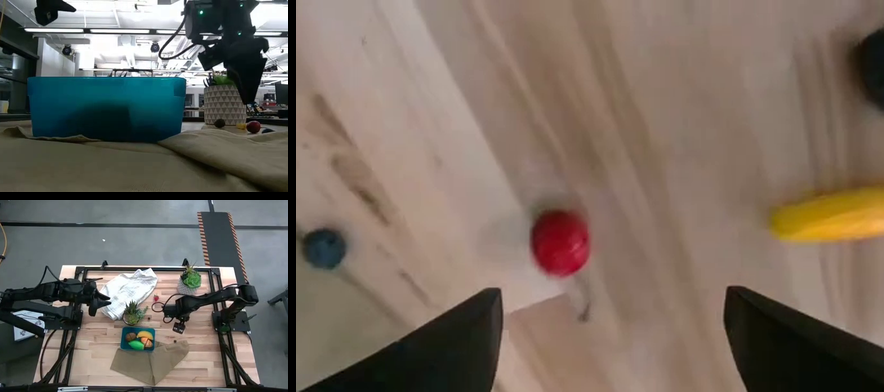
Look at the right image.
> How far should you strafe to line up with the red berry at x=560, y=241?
Left by 1.7 centimetres
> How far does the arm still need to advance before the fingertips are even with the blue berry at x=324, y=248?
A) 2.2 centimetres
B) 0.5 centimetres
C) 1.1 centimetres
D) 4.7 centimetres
D
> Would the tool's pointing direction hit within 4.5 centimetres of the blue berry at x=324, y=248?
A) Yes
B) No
B
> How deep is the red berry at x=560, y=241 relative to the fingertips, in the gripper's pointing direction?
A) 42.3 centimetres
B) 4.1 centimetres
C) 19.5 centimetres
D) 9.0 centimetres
B
